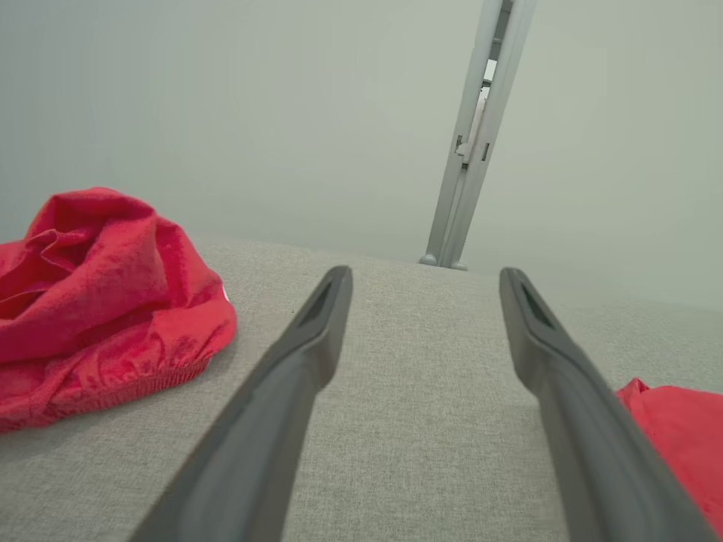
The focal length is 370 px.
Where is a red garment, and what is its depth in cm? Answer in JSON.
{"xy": [101, 322], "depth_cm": 22.1}
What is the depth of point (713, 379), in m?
0.378
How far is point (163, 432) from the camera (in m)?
0.219
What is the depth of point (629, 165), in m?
0.760
